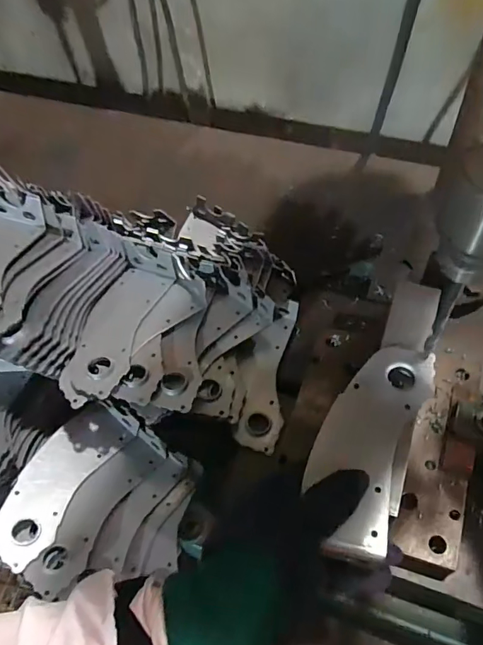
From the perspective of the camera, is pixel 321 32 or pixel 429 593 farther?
pixel 321 32

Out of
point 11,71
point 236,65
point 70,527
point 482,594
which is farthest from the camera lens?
point 11,71

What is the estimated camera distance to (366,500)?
0.945 ft

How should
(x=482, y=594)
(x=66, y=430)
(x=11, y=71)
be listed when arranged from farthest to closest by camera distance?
1. (x=11, y=71)
2. (x=66, y=430)
3. (x=482, y=594)

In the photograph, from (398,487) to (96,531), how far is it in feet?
0.996

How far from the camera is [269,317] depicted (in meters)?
0.511

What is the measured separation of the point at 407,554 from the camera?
0.348 meters

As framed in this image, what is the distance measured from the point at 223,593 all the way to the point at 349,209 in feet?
2.040

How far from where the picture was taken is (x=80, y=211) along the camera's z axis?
2.048 ft

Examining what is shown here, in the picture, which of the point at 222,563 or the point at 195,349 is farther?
the point at 195,349

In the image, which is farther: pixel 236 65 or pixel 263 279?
pixel 236 65

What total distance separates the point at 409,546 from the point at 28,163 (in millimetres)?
983

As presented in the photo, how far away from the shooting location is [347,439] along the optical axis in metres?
0.320

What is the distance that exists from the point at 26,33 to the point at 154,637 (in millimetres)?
1692

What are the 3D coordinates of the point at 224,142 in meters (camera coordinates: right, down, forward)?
(-0.027, -0.318, 0.882)

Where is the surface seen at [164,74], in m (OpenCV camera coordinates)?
(-0.210, -0.686, 1.403)

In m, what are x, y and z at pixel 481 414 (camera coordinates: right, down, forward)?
(0.224, 0.089, 0.396)

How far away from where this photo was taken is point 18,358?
16.36 inches

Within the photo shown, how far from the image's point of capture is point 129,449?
1.614ft

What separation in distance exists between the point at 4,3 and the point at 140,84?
0.445 metres

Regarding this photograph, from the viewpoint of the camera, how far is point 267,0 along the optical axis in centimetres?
111.3

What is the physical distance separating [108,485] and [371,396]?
0.959ft

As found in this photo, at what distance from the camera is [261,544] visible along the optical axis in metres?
0.261
